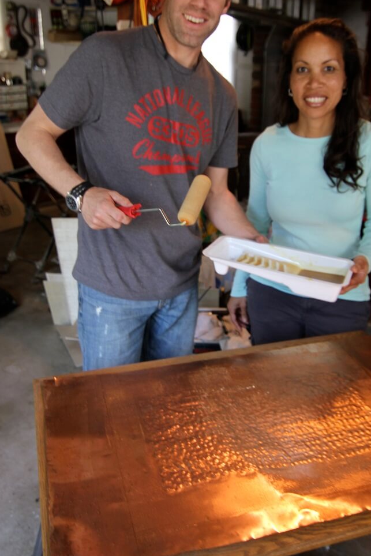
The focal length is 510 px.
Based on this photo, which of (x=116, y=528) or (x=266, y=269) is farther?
(x=266, y=269)

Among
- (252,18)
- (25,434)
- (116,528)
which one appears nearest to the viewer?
(116,528)

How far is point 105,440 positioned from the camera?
1.07 metres

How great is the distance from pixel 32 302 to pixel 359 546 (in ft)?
8.93

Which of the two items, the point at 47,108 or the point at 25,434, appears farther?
the point at 25,434

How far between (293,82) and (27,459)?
189 centimetres

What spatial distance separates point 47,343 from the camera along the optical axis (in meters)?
3.27

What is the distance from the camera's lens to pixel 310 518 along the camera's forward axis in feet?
3.01

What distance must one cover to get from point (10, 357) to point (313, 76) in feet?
7.83

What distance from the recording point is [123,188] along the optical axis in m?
1.38

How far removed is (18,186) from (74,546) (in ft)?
15.9

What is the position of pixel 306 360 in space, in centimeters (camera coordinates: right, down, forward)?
(33, 23, 141)

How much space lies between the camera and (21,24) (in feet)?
20.2

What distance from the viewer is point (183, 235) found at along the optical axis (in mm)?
1488

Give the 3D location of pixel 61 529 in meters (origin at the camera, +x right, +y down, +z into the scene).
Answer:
(-0.21, 0.42, 0.88)

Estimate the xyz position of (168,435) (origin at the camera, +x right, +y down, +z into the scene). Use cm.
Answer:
(-4, 33, 110)

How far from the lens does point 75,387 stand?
1241mm

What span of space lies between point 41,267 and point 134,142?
2875 millimetres

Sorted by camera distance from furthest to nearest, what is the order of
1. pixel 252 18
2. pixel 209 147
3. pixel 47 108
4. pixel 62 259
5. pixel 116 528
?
1. pixel 252 18
2. pixel 62 259
3. pixel 209 147
4. pixel 47 108
5. pixel 116 528

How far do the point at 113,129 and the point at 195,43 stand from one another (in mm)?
325

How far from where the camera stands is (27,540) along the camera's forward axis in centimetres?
191

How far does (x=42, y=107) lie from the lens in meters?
1.27

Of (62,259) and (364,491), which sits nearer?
(364,491)
